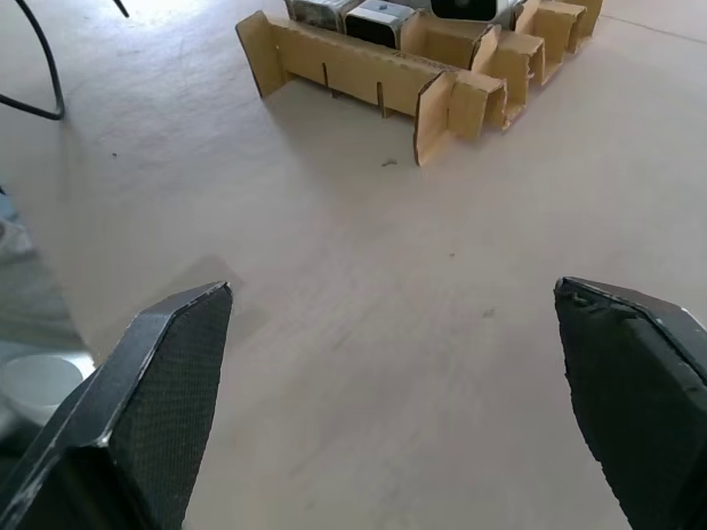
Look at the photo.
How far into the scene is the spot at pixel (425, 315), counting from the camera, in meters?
0.199 meters or so.

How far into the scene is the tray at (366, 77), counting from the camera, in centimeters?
The depth is 27.0 centimeters.

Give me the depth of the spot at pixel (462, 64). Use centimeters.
I'd say 26.8 centimeters.

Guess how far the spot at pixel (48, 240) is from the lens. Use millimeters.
The depth is 255 millimeters.

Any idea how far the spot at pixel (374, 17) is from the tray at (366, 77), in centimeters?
About 3.7 centimeters apart.

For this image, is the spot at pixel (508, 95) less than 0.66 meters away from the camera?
yes

